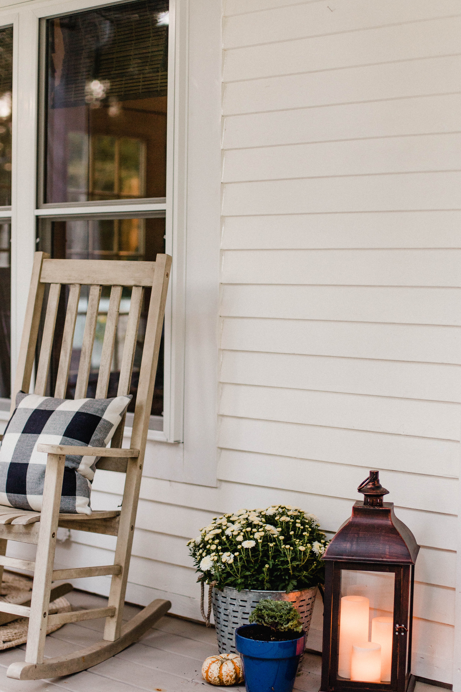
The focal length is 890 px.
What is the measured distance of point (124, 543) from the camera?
272 centimetres

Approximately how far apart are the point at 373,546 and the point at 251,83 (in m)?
1.53

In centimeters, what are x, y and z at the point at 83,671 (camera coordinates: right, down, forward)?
(-42, 94, 254)

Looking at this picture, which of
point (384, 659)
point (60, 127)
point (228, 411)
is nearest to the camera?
point (384, 659)

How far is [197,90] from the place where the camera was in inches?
119

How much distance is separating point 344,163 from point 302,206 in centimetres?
19

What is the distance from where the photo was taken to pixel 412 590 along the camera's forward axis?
2.38 meters

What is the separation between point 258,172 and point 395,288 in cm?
62

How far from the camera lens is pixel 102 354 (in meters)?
2.92

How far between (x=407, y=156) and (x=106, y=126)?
1.29 m

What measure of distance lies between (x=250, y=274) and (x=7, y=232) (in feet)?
4.23

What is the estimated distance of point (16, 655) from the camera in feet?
8.79

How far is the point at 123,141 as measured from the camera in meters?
3.32

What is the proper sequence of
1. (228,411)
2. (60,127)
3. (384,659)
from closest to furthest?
(384,659), (228,411), (60,127)

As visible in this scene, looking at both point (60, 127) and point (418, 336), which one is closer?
point (418, 336)

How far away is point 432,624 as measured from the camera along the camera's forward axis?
2.51 meters

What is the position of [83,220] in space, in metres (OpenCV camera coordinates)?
(-0.57, -0.48, 3.44)

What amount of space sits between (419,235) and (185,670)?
1.43m

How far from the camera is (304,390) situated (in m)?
2.79

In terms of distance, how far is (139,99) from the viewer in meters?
3.27

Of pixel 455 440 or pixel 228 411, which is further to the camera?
pixel 228 411

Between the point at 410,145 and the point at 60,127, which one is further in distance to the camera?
the point at 60,127

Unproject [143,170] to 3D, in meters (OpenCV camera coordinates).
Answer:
(-0.31, -0.64, 3.24)
